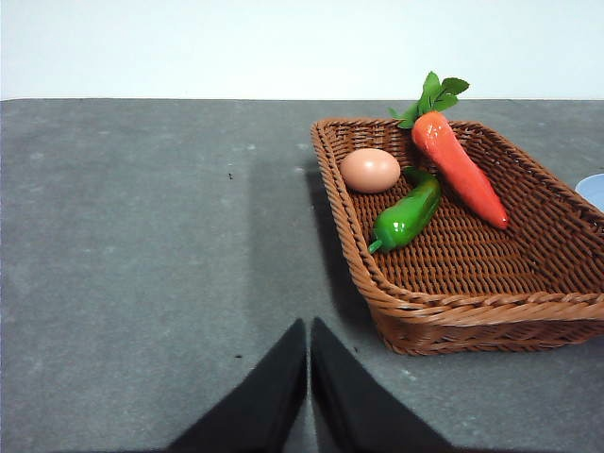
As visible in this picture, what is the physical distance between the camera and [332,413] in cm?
8.3

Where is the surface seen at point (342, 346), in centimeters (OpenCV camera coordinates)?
(0.8, 2.8, 10.2)

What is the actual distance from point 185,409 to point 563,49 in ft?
2.760

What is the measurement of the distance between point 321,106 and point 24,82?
0.440 meters

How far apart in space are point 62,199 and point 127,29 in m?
0.330

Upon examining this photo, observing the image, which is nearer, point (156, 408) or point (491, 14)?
point (156, 408)

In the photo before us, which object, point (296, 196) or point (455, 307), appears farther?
point (296, 196)

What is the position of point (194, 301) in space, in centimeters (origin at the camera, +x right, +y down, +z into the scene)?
(-8.0, 5.2, 30.1)

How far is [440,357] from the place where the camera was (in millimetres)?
271

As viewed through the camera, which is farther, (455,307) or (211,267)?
(211,267)

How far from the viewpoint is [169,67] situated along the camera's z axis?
64.9cm

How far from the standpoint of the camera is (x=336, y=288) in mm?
321

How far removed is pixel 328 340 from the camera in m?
0.105

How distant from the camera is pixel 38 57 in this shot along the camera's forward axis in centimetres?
60.7

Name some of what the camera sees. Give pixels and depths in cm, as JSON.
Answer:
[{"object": "carrot", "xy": [457, 166], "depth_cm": 40.2}, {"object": "egg", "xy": [370, 170], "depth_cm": 40.5}]

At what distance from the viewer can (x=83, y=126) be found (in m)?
0.556

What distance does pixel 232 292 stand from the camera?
311 mm

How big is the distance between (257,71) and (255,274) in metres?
0.449
